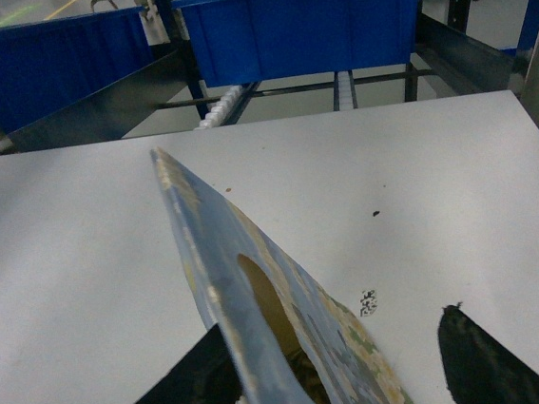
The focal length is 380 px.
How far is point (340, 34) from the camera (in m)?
0.761
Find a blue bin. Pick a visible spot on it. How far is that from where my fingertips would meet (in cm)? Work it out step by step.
Where the fingertips would meet: pixel (344, 311), depth ≈ 10.1 cm
Blue bin: pixel (251, 35), depth ≈ 77.0 cm
Forward = object depth - fingertip depth = 77.0 - 10.1 = 66.9 cm
Right of the fingertips ≈ -12.8 cm
Down from the fingertips ≈ -40.8 cm
Total distance = sqrt(forward^2 + right^2 + down^2) = sqrt(66.9^2 + (-12.8)^2 + (-40.8)^2) = 79.4 cm
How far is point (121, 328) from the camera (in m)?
0.261
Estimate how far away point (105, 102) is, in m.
0.728
